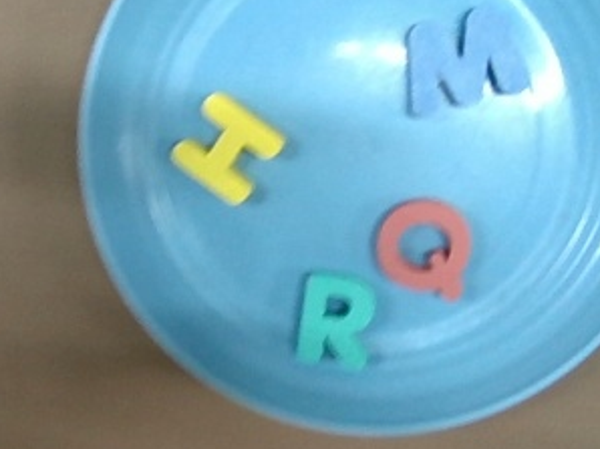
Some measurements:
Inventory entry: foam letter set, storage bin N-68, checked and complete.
Input: How far does the blue plate at pixel <385, 131> lie from the point of view of this shot? [inches]
Output: 11.0in.
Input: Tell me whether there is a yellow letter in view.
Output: Yes, there is.
Input: How far does the spot at <292, 125> sit from the blue plate at pixel <385, 131>? [inches]
Output: 1.3in.
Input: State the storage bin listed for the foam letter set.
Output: The foam letter set is listed in storage bin N-68.
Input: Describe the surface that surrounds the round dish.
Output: The dish rests on a plain brown surface.
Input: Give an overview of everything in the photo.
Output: A round blue plate sits on a brown surface, with part of it cut off by the photo's edges. Four letter shapes lie spread out on it: a yellow H, a blue M, a reddish-pink Q and a green R.
